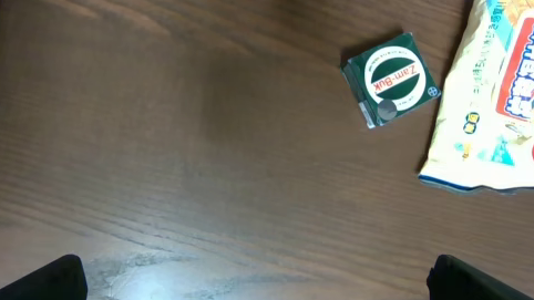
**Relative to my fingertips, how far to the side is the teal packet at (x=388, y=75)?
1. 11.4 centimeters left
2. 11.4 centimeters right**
2

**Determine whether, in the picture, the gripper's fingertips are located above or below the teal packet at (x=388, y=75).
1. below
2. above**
1

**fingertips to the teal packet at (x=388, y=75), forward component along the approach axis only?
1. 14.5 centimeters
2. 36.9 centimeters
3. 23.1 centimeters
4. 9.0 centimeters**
3

